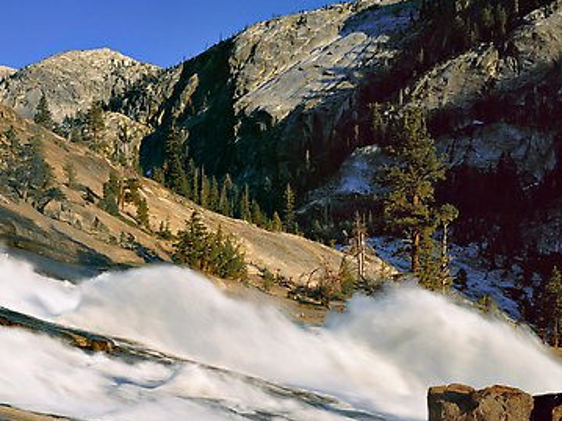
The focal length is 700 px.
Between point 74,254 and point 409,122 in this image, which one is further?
point 409,122

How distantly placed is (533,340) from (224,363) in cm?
2322

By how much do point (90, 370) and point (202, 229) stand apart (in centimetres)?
3103

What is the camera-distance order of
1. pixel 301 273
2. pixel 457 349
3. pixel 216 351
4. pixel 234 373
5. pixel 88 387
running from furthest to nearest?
pixel 301 273 > pixel 457 349 > pixel 216 351 > pixel 234 373 > pixel 88 387

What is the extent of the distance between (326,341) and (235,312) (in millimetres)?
4122

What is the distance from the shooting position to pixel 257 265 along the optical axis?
206 ft

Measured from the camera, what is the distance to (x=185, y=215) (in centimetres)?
7744

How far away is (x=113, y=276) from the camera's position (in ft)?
101

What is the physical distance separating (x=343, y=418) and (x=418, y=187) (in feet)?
76.5

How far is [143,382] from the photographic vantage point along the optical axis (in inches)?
644

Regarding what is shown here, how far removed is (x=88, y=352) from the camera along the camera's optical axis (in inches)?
700

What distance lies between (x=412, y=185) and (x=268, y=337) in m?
14.2

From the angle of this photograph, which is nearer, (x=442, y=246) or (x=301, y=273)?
(x=442, y=246)

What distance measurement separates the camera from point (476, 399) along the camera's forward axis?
1696 centimetres

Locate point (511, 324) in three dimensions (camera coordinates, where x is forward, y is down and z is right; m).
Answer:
(41.75, 6.35, 12.58)

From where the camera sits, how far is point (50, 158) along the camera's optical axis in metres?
71.0

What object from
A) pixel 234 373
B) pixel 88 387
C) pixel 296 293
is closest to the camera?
pixel 88 387

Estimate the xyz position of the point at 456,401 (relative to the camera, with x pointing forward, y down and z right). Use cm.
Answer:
(1723, 443, 397)

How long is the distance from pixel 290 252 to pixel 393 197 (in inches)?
1360

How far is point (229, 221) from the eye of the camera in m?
79.2

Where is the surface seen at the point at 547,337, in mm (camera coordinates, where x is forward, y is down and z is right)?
(72198, 12085, 24987)

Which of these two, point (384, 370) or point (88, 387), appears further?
point (384, 370)

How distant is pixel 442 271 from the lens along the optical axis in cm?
4369
